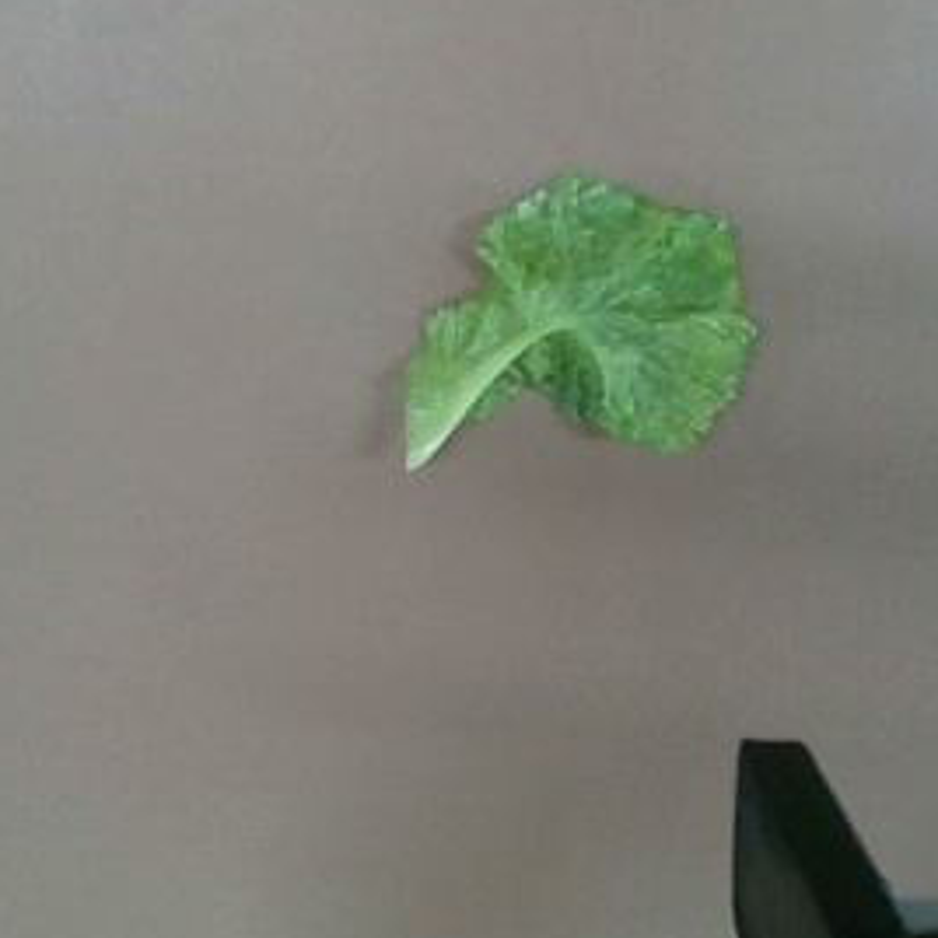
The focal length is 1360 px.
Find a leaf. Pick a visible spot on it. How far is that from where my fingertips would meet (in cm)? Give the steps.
Where the fingertips would meet: at (335, 818), depth ≈ 16.4 cm
Leaf: at (607, 309), depth ≈ 59.9 cm
Forward = object depth − fingertip depth = 59.9 − 16.4 = 43.5 cm
Right of the fingertips ≈ 9.2 cm
Down from the fingertips ≈ -6.0 cm
Total distance = √(forward² + right² + down²) = √(43.5² + 9.2² + (-6.0)²) = 44.9 cm
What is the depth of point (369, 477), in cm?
62.6
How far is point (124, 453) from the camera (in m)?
0.62
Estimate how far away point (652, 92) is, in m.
0.60
